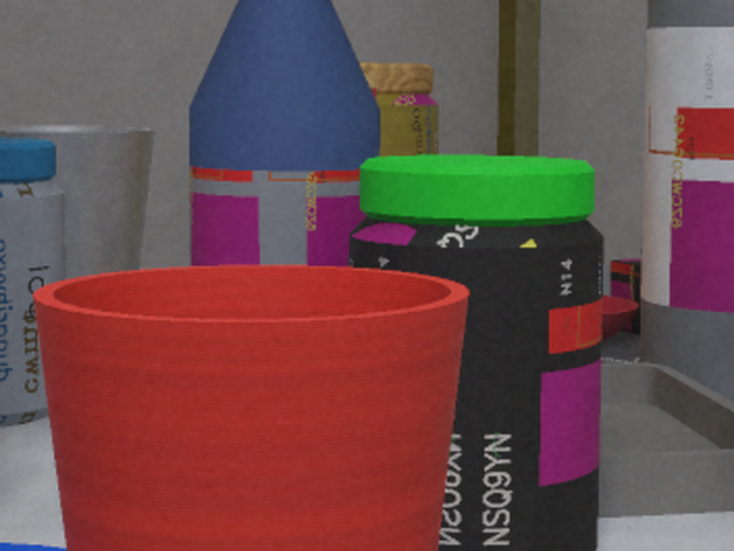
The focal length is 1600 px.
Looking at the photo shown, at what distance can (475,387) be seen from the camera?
1.318 feet

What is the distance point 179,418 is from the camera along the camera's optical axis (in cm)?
23.8

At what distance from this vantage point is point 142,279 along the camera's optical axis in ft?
0.959

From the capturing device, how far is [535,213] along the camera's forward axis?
40.2 cm

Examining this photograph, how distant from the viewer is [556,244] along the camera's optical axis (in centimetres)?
40.3

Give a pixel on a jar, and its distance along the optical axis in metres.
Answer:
[510, 352], 0.401 metres

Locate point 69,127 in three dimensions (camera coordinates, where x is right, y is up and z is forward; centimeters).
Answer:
(-13.8, 6.9, 76.4)

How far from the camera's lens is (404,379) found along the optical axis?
246 mm

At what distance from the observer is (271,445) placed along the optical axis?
238 mm

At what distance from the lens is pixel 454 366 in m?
0.259
